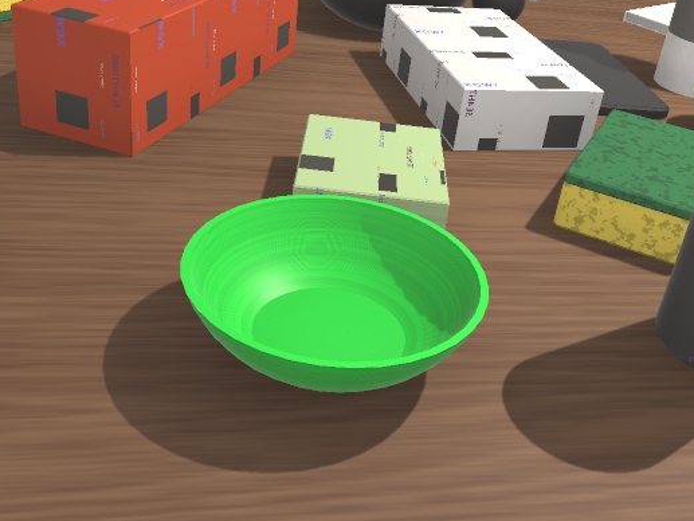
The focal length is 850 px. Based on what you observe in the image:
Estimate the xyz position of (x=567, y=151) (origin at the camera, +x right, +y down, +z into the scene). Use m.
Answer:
(0.136, -0.068, 0.518)

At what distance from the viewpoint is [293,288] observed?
354 millimetres

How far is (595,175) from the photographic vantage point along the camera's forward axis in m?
0.417

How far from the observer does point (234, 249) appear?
1.125 ft

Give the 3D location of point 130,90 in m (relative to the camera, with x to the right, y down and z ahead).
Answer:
(-0.110, -0.086, 0.428)

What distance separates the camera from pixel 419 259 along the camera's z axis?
1.156ft

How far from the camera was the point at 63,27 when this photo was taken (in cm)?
42.4

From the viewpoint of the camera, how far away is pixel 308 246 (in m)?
0.362

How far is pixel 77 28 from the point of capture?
422mm

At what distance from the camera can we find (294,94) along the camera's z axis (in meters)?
0.548

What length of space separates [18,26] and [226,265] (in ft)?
0.650

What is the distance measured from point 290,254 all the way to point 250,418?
0.086 metres

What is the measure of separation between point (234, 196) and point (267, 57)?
7.30 inches

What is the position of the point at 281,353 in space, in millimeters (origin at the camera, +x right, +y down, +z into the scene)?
(-21, 30, 271)

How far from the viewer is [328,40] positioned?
0.649m

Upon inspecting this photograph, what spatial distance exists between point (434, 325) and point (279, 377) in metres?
0.073
